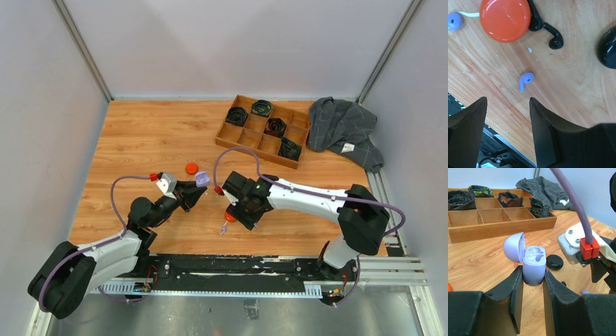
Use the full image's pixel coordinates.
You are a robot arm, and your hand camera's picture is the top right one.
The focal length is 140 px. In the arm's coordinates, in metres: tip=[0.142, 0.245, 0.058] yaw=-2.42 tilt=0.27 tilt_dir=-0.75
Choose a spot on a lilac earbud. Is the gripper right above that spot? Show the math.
Lilac earbud: at (525, 80)
Where the gripper would land: (509, 78)
Error right in the picture: about 0.021 m
Error up in the picture: about 0.004 m
Picture right, in the arm's axes = (cos(yaw), sin(yaw)) = (cos(-2.42), sin(-2.42)) = (-0.751, -0.661)
Picture up, in the arm's axes = (-sin(yaw), cos(yaw)) = (0.661, -0.751)
Move = error right * picture right + error up * picture up = 0.021 * (-0.751, -0.661) + 0.004 * (0.661, -0.751) = (-0.013, -0.017) m
Goal = tip + move = (0.142, 0.245) + (-0.013, -0.017) = (0.129, 0.228) m
Distance to move = sqrt((-0.013)^2 + (-0.017)^2) = 0.021 m
Lined up (within 0.02 m)? 0.021 >= 0.02, so no
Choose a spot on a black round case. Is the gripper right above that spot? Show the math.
Black round case: at (614, 49)
Where the gripper would land: (509, 78)
Error right in the picture: about 0.110 m
Error up in the picture: about 0.052 m
Picture right, in the arm's axes = (cos(yaw), sin(yaw)) = (cos(-2.42), sin(-2.42)) = (-0.751, -0.661)
Picture up, in the arm's axes = (-sin(yaw), cos(yaw)) = (0.661, -0.751)
Move = error right * picture right + error up * picture up = 0.110 * (-0.751, -0.661) + 0.052 * (0.661, -0.751) = (-0.048, -0.112) m
Goal = tip + move = (0.142, 0.245) + (-0.048, -0.112) = (0.094, 0.133) m
Distance to move = sqrt((-0.048)^2 + (-0.112)^2) = 0.122 m
Lined up (within 0.02 m)? 0.122 >= 0.02, so no
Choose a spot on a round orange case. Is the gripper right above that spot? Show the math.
Round orange case: at (504, 15)
Where the gripper would land: (509, 78)
Error right in the picture: about -0.002 m
Error up in the picture: about 0.082 m
Picture right, in the arm's axes = (cos(yaw), sin(yaw)) = (cos(-2.42), sin(-2.42)) = (-0.751, -0.661)
Picture up, in the arm's axes = (-sin(yaw), cos(yaw)) = (0.661, -0.751)
Move = error right * picture right + error up * picture up = -0.002 * (-0.751, -0.661) + 0.082 * (0.661, -0.751) = (0.056, -0.060) m
Goal = tip + move = (0.142, 0.245) + (0.056, -0.060) = (0.198, 0.185) m
Distance to move = sqrt(0.056^2 + (-0.060)^2) = 0.082 m
Lined up (within 0.02 m)? 0.082 >= 0.02, so no
